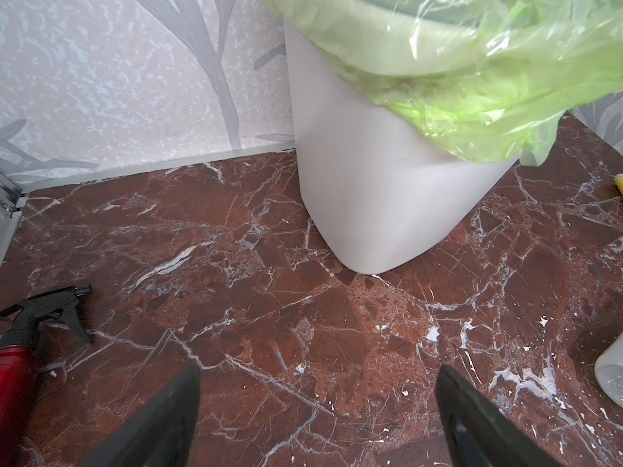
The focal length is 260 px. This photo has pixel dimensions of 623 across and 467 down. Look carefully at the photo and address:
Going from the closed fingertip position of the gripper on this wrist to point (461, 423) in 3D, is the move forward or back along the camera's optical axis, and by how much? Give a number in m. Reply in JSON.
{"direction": "back", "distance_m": 0.017}

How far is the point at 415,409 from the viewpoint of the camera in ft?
0.957

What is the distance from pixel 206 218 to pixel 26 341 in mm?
233

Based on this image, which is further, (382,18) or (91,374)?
(91,374)

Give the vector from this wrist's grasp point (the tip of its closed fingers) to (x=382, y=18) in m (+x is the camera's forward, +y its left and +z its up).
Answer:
(0.018, -0.029, 0.138)

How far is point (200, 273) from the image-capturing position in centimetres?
37.2

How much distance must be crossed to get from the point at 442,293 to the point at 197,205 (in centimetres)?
39.6

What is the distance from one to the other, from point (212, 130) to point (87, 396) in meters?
0.402

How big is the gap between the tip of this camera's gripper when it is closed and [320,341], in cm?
24.5

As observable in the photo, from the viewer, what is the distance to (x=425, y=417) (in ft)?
0.944

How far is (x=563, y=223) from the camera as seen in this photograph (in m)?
0.431

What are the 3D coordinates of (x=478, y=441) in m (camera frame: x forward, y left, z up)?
(0.069, -0.045, -0.052)

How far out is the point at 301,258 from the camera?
1.272 ft

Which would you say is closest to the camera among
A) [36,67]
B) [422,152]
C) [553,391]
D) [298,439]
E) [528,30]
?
[528,30]

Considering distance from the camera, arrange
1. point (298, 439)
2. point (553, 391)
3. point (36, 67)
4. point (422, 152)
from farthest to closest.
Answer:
1. point (36, 67)
2. point (553, 391)
3. point (298, 439)
4. point (422, 152)

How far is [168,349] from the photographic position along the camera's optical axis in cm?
32.0

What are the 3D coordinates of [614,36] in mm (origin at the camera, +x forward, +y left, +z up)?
(107, -128, 78)

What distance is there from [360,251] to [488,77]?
20.9cm

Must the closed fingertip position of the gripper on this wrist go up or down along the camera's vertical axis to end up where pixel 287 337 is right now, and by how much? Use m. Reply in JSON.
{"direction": "down", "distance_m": 0.071}

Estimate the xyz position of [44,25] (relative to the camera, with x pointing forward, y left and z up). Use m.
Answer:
(0.327, 0.325, 0.238)

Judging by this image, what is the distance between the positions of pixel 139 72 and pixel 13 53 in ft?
0.439

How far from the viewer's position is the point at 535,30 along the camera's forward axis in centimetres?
9.9

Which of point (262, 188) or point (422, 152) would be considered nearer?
point (422, 152)

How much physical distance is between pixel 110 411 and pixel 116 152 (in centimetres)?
38.8

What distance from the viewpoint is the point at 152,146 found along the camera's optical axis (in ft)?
1.583

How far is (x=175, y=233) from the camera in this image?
0.406 m
